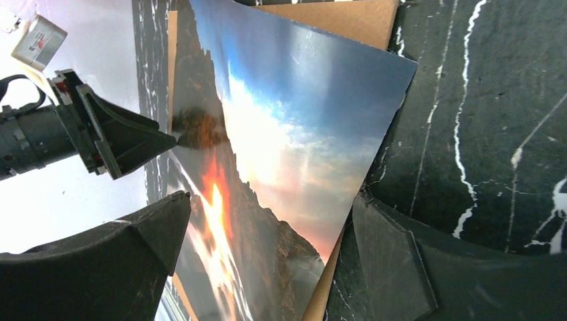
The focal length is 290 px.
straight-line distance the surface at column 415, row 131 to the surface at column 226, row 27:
0.182 m
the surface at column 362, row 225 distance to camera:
0.130 m
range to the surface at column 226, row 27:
0.238 m
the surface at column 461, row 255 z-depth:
0.065 m
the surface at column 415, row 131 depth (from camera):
0.126 m
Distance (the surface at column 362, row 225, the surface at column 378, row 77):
0.070 m
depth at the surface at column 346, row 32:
0.147 m
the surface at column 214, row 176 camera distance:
0.294 m
